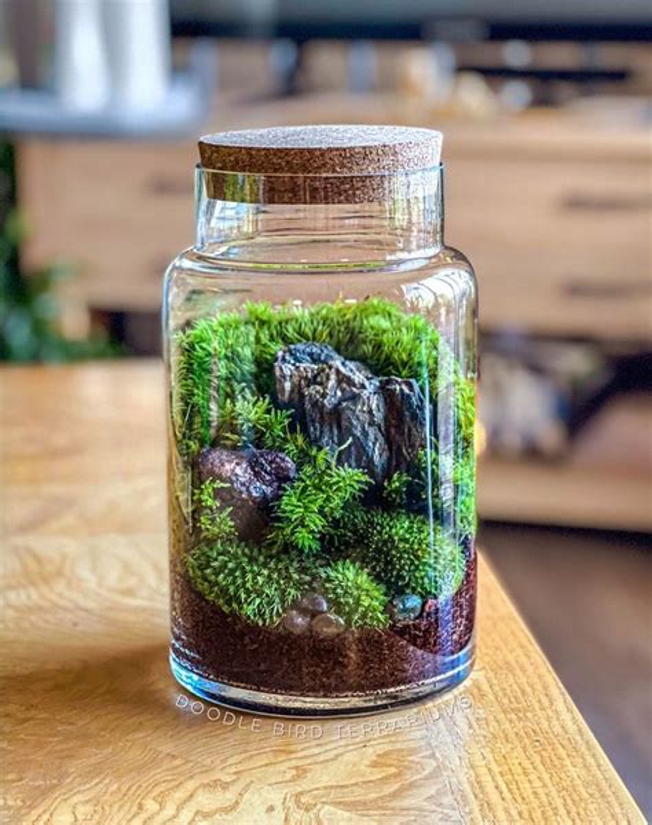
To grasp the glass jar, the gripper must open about 109 millimetres.
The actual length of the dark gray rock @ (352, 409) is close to 60 millimetres.
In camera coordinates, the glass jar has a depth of 747 millimetres.
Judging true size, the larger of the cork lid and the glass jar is the glass jar.
